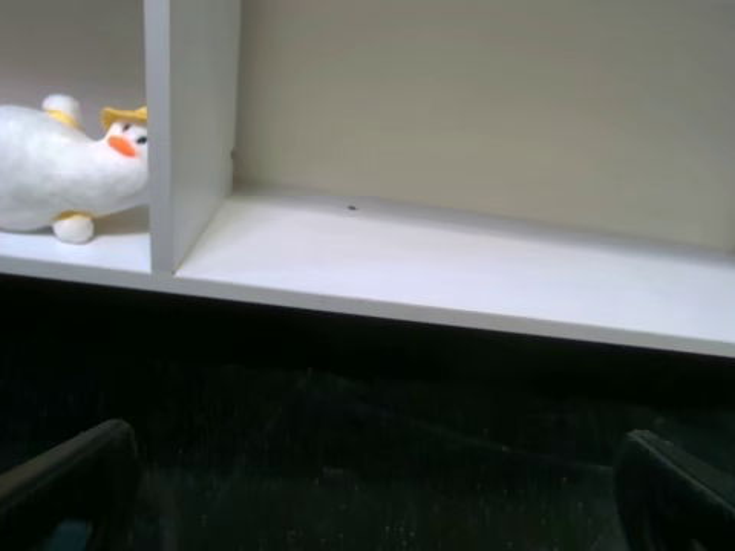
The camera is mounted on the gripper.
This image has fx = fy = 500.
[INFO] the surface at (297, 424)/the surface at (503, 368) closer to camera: the surface at (297, 424)
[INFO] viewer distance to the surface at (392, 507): 11.7 inches
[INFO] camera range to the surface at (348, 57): 17.2 inches
